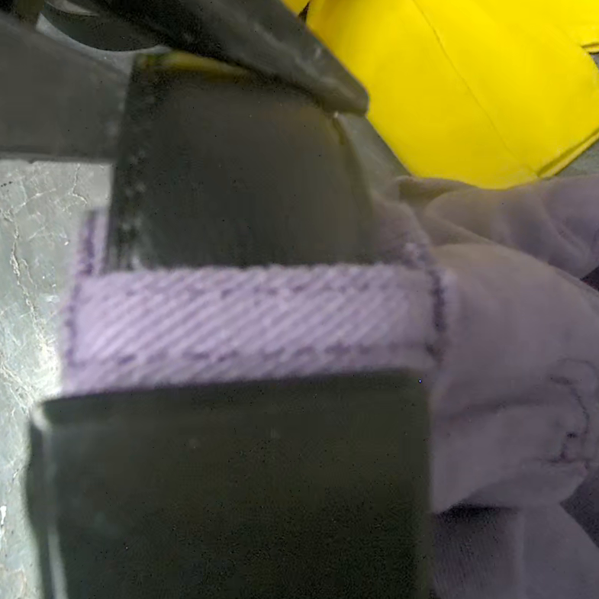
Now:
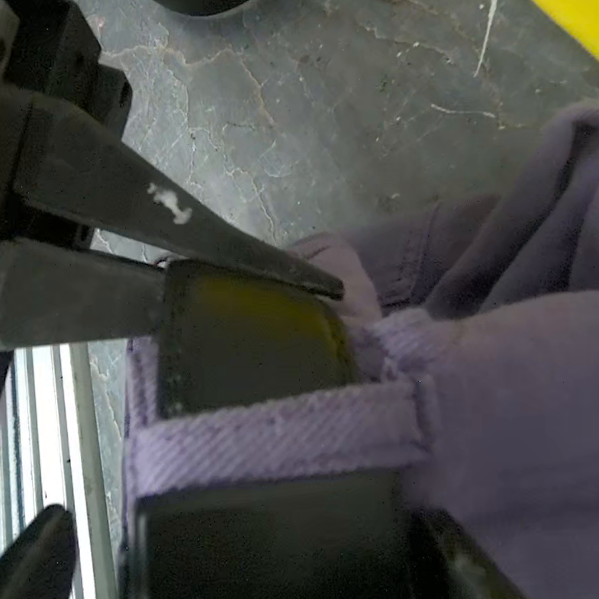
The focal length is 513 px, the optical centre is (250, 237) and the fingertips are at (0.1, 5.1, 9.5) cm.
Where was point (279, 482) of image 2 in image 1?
[273, 378]
